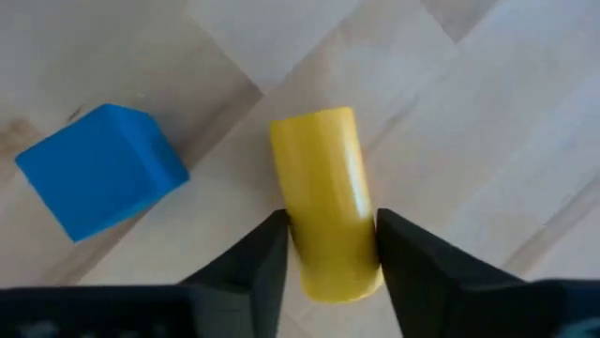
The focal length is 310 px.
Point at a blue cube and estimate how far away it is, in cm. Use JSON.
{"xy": [105, 167], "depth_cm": 8.5}
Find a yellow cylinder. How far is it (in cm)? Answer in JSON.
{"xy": [315, 145], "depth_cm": 9.6}
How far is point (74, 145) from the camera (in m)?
0.08
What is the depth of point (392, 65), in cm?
12.1
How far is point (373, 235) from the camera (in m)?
0.10
